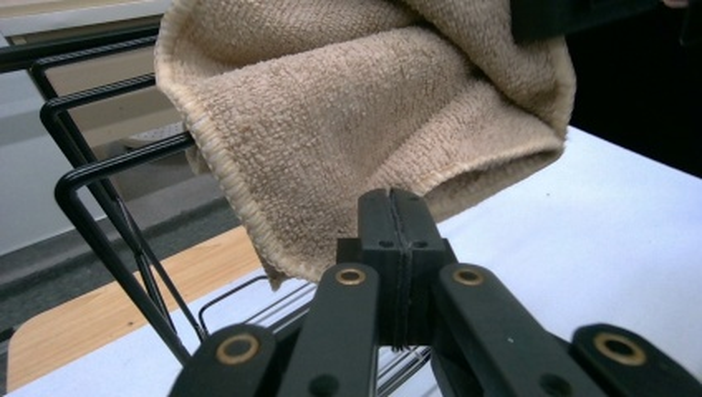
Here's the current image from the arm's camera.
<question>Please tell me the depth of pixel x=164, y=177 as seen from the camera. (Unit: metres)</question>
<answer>The range from the camera to pixel x=164, y=177 is 1.549 m.</answer>
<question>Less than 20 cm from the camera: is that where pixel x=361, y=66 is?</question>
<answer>yes</answer>
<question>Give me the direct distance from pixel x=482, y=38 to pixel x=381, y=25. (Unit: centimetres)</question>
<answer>distance from pixel x=482, y=38 to pixel x=381, y=25 is roughly 3.7 cm</answer>
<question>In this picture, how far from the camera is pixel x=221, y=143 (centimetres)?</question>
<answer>Pixel x=221, y=143 is at a depth of 10.6 cm.</answer>
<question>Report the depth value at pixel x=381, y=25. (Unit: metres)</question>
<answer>From the viewpoint of this photo, pixel x=381, y=25 is 0.135 m away.</answer>
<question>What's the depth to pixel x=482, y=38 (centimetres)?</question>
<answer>The z-distance from the camera to pixel x=482, y=38 is 12.9 cm.</answer>
